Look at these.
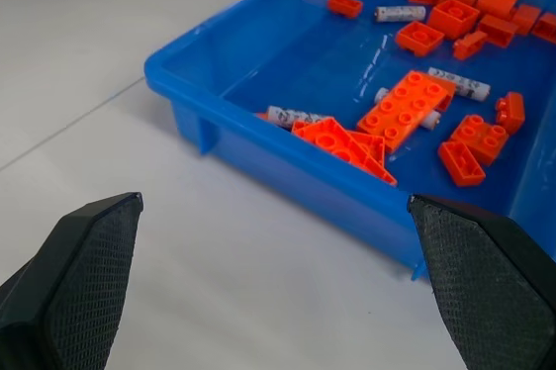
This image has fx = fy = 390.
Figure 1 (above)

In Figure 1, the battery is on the right.
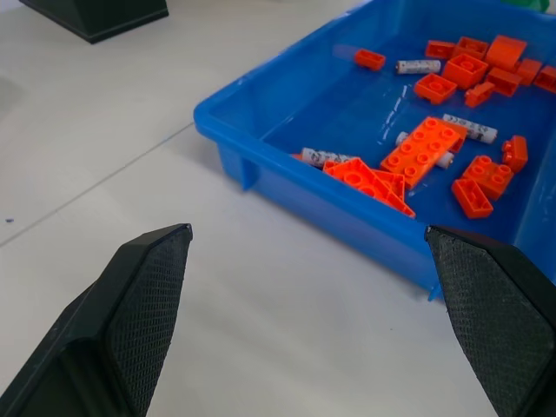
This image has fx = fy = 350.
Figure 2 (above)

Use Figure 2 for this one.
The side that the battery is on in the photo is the right.
